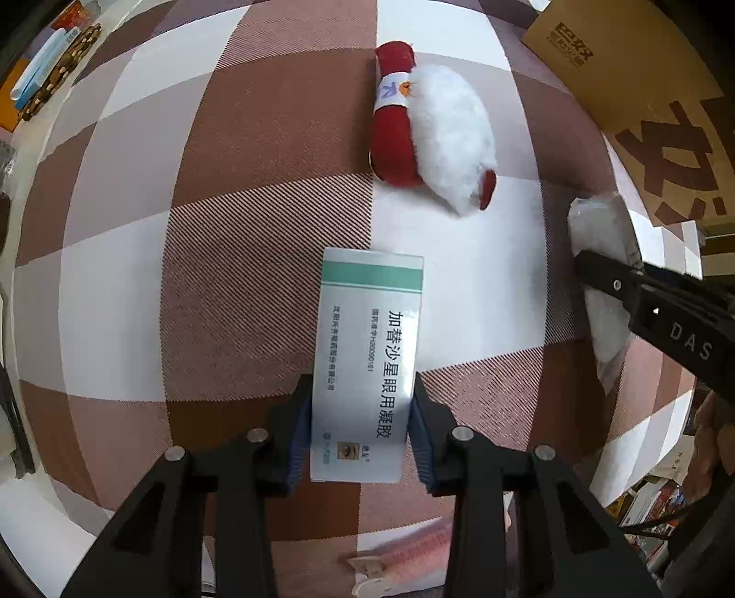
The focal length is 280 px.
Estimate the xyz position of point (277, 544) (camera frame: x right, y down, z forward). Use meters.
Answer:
(-0.050, 0.143, 0.121)

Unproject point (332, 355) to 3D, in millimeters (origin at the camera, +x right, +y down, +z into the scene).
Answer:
(-10, 16, 97)

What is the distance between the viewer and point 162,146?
106mm

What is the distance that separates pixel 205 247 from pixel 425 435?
11.9cm

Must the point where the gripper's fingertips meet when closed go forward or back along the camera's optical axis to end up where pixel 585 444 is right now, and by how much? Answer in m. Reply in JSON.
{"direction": "forward", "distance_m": 0.025}

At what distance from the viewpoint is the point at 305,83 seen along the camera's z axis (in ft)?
0.394

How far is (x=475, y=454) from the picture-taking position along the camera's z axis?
68 mm

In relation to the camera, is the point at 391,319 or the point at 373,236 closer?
the point at 391,319

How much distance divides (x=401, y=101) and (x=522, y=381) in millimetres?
166

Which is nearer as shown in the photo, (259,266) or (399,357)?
(399,357)

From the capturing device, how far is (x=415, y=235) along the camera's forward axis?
0.133m

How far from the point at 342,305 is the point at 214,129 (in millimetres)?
118

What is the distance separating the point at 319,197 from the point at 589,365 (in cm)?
21.1

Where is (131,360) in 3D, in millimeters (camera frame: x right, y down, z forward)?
(-116, 27, 107)

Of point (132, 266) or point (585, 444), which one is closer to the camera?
point (132, 266)

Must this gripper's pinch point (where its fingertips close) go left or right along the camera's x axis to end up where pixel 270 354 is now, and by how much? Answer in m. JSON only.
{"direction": "left", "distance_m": 0.040}

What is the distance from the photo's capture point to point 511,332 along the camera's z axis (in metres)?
0.143

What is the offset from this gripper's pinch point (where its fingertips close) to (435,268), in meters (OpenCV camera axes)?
(0.037, -0.054, 0.004)

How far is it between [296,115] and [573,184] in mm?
190

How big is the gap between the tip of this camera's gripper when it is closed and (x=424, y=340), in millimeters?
37

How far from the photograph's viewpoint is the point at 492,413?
0.469ft

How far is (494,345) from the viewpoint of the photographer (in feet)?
0.464

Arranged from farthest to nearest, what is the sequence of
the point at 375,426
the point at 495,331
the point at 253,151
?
the point at 495,331, the point at 253,151, the point at 375,426

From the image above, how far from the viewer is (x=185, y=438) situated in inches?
4.44

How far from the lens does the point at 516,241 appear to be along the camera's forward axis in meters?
0.142

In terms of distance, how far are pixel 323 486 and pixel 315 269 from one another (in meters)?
0.111

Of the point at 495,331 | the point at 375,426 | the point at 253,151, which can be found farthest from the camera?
the point at 495,331
